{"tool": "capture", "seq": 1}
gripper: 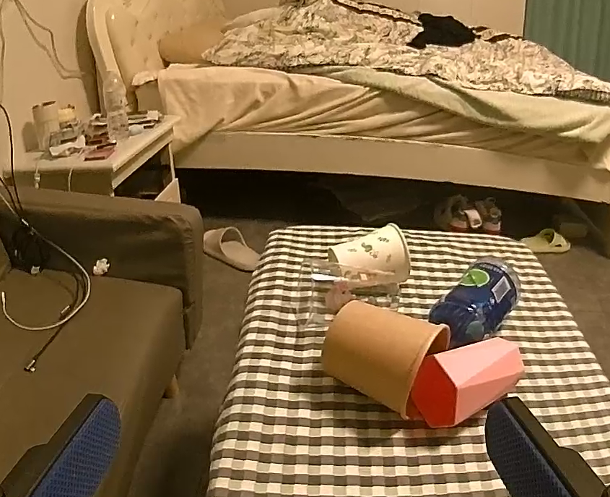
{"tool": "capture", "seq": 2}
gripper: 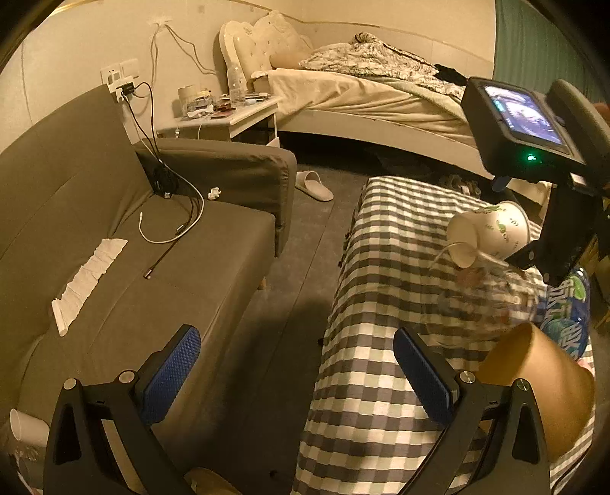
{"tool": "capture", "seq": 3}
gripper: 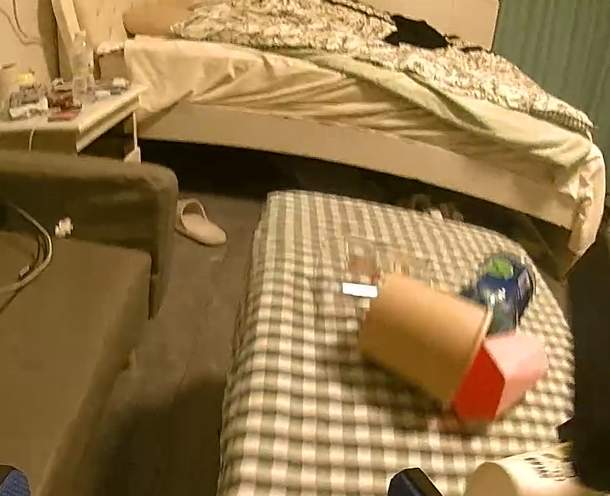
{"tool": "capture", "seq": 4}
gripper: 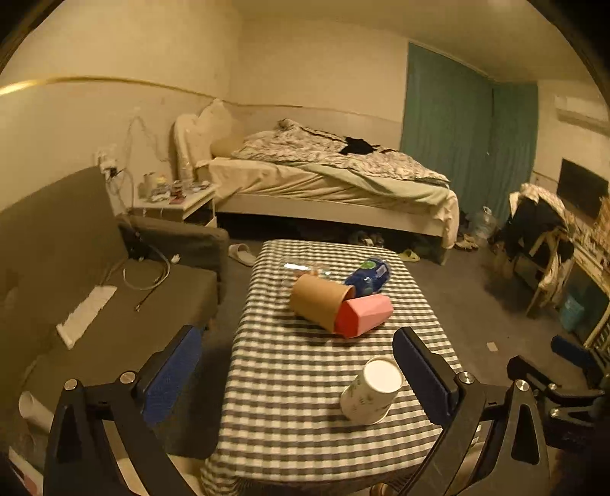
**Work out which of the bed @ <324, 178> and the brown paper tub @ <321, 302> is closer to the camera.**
The brown paper tub.

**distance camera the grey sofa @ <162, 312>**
25.5 inches.

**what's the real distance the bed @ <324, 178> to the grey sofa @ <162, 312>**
48.1 inches.

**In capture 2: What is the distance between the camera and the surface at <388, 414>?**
4.6 inches.

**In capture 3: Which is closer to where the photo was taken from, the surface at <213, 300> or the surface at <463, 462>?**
The surface at <463, 462>.

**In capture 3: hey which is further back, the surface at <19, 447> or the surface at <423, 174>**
The surface at <423, 174>.

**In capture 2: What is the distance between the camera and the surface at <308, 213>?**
41.0 inches.

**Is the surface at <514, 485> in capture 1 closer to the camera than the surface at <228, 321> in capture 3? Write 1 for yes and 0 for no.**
1

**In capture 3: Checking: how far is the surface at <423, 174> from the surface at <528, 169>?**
16.4 inches.

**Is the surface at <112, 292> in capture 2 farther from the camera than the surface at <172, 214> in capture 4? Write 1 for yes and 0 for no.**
0

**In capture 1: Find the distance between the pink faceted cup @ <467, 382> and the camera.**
12.8 inches.

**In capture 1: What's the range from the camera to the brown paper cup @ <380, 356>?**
13.3 inches.

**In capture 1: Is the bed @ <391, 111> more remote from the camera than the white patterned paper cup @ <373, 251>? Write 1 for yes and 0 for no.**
1

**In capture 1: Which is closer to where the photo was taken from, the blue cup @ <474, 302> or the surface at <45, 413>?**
The blue cup @ <474, 302>.

